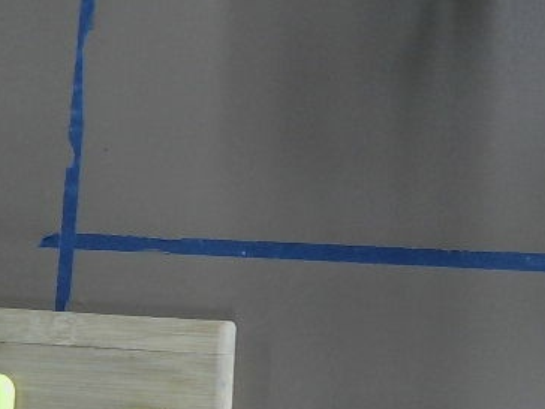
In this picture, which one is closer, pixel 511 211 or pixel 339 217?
pixel 511 211

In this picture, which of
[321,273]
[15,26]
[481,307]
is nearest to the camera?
[481,307]

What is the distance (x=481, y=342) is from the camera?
36.7 centimetres

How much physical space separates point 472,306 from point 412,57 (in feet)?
0.480

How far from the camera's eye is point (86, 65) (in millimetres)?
455

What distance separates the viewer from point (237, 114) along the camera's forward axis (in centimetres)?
42.3

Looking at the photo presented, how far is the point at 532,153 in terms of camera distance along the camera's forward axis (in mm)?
373

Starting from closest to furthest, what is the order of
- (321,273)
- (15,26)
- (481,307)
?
(481,307) < (321,273) < (15,26)

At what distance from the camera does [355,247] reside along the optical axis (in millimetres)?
393

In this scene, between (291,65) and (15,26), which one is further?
(15,26)

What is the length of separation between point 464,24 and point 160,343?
251 mm

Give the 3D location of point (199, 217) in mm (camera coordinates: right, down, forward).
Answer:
(-43, 8, 421)

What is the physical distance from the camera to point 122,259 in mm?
431

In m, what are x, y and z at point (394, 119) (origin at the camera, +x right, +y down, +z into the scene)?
(0.070, -0.049, 0.397)

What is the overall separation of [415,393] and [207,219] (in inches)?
6.23

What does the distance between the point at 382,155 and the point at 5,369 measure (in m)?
0.255

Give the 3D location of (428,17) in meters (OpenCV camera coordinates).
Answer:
(0.090, -0.108, 0.399)

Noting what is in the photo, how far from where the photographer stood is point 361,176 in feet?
1.304

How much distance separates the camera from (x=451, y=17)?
39.6 cm

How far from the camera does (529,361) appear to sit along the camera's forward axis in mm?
359

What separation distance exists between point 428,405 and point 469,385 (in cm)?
2.5

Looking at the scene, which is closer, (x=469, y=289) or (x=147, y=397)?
(x=469, y=289)

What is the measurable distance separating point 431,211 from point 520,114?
73 millimetres
